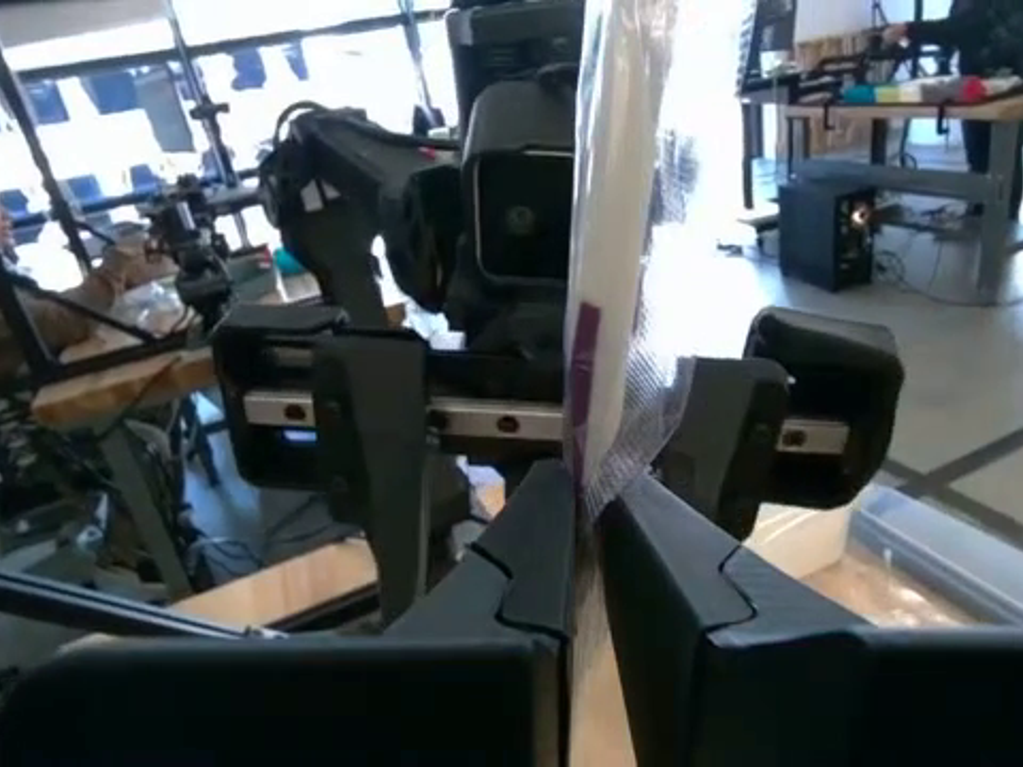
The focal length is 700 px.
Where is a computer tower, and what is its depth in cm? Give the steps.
Position in the image: (823, 205)
Edge pixels: (826, 182), (826, 288)
Apparent size = 288 − 182 = 106 px
True size ≈ 51.0 cm
Distance from the camera = focal length × true size / apparent size = 700 × 51.0 / 106 = 336.8 cm
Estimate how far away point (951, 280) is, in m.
3.144
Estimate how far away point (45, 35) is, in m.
3.415
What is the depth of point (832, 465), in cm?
19.5
